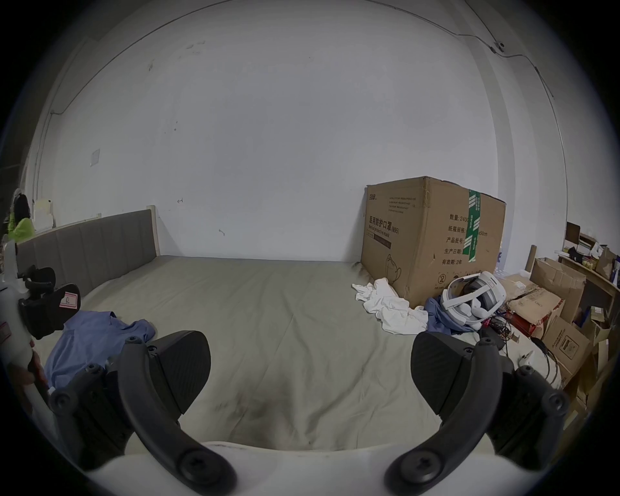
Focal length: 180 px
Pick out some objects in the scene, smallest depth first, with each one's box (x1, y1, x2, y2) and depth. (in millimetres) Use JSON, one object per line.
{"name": "blue cloth", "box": [424, 297, 475, 335], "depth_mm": 495}
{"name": "large brown cardboard box", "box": [361, 177, 505, 306], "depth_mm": 535}
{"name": "white cloth", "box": [352, 278, 428, 335], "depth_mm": 545}

